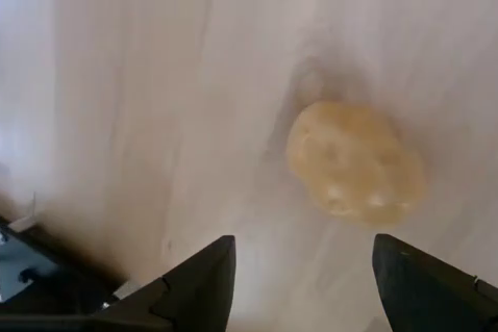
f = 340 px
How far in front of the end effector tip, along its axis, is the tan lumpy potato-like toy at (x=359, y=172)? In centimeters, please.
2.3 cm in the pointing direction.

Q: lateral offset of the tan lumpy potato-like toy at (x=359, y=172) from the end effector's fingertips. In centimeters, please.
Roughly 2.5 cm right.

